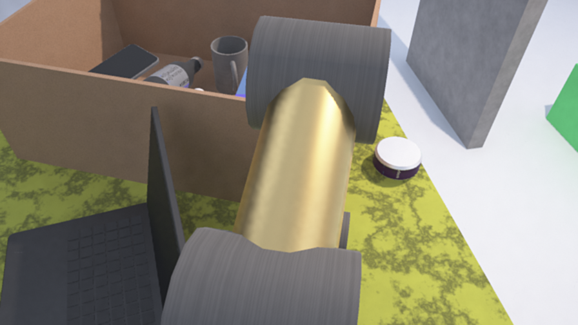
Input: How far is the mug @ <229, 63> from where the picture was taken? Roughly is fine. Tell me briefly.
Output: Estimated at 904 mm.
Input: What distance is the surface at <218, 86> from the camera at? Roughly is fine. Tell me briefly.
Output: 960 mm from the camera.
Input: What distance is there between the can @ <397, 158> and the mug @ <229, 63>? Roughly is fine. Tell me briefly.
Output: Close to 385 mm.
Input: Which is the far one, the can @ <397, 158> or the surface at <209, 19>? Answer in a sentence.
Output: The more distant is the surface at <209, 19>.
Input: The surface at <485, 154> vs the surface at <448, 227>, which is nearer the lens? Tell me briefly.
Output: Closer: the surface at <448, 227>
